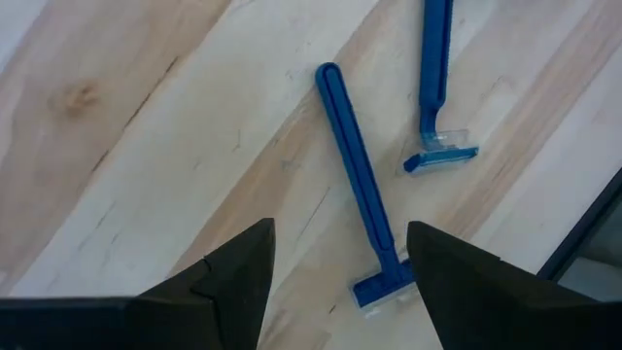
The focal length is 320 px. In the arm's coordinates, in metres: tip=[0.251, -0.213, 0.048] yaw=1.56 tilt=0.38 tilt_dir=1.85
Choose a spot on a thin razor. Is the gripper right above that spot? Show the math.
Thin razor: at (362, 203)
Spot straight below the gripper: (304, 200)
Offset right in the image ≈ 0.023 m
Offset up in the image ≈ -0.001 m
Image right, in the arm's axes = (cos(yaw), sin(yaw)) = (cos(1.56), sin(1.56)) = (0.011, 1.000)
Image up, in the arm's axes = (-sin(yaw), cos(yaw)) = (-1.000, 0.011)
Move = offset right * image right + offset up * image up = 0.023 * (0.011, 1.000) + (-0.001) * (-1.000, 0.011) = (0.001, 0.023) m
New position = tip + move = (0.251, -0.213) + (0.001, 0.023) = (0.252, -0.190) m
Distance to move = sqrt(0.001^2 + 0.023^2) = 0.023 m
Lined up (within 0.02 m)? 0.023 >= 0.02, so no
